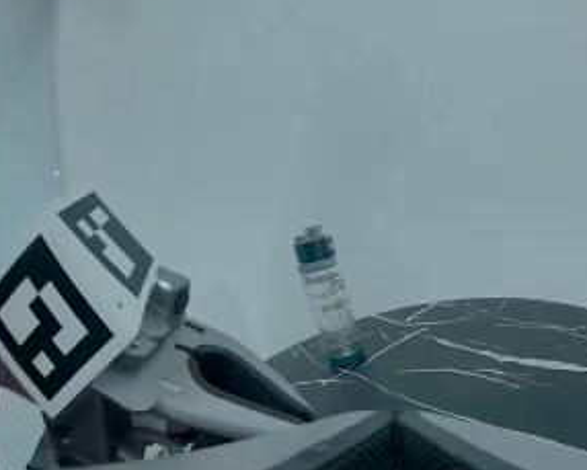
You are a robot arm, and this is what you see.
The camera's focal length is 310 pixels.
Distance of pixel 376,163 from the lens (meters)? 0.784 meters.
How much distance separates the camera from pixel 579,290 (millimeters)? It's about 552 millimeters away.
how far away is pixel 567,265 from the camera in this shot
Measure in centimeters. The camera is 56.4 centimeters from pixel 567,265.
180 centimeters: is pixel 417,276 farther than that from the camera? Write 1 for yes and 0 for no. 0
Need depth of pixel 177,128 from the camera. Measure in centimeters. Somewhere near 111.9 centimeters.
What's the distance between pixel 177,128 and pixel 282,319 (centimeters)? 74.8 centimeters
